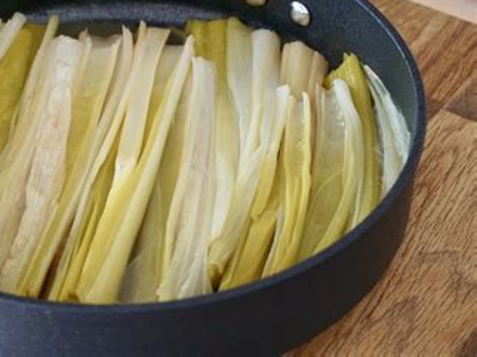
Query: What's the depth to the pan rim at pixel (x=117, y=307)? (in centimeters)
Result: 82 cm, roughly.
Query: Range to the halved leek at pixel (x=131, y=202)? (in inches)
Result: 37 in.
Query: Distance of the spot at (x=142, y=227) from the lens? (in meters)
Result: I'd estimate 0.94 m.
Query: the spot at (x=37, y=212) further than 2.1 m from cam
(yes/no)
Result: No.
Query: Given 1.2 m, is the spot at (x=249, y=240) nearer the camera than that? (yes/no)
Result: Yes.
